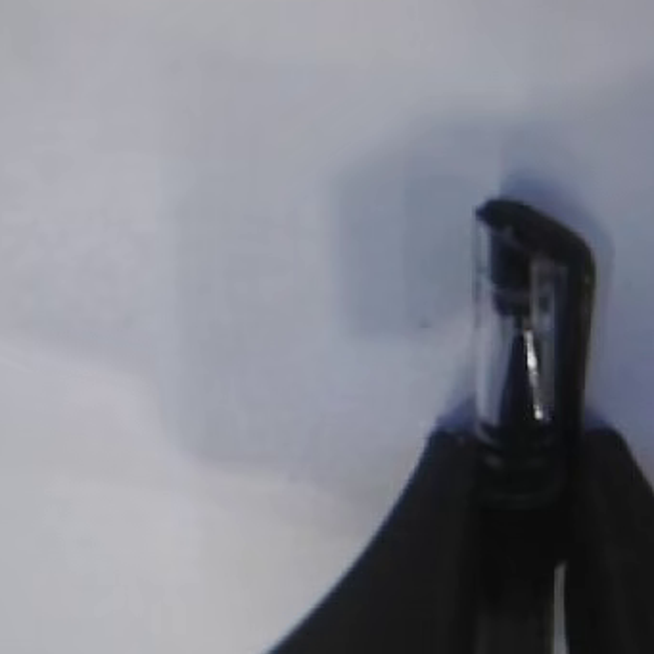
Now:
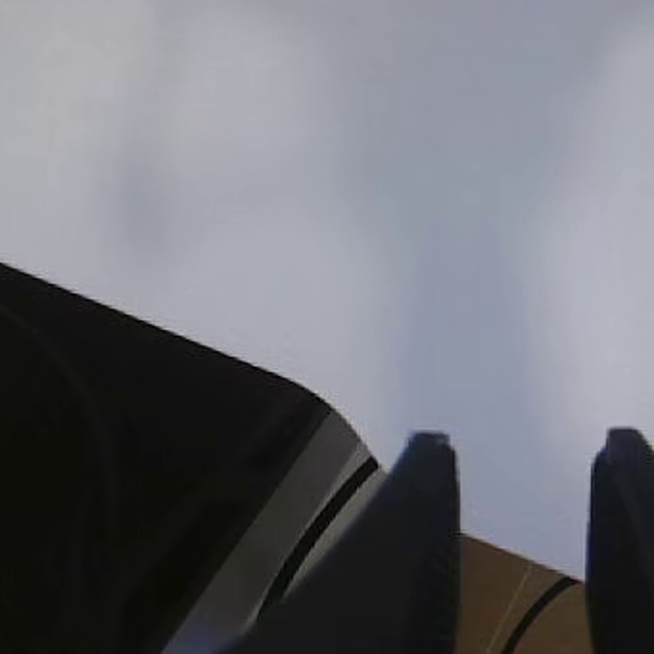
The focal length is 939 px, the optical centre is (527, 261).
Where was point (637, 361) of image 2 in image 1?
out of view
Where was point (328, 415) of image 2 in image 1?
out of view
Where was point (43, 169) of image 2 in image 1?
out of view
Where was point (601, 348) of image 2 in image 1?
out of view
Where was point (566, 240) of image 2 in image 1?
out of view
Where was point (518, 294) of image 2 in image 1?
out of view
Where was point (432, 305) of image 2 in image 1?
out of view
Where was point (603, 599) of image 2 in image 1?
on the gripper
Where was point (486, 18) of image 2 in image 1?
out of view
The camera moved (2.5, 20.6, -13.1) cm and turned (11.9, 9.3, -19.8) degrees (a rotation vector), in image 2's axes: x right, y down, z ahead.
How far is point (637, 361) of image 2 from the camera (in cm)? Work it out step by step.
Match in image 1: out of view, so can't triangulate
Estimated depth ≈ 28.1 cm
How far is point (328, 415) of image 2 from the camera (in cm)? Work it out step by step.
Match in image 1: out of view, so can't triangulate
Estimated depth ≈ 30.2 cm
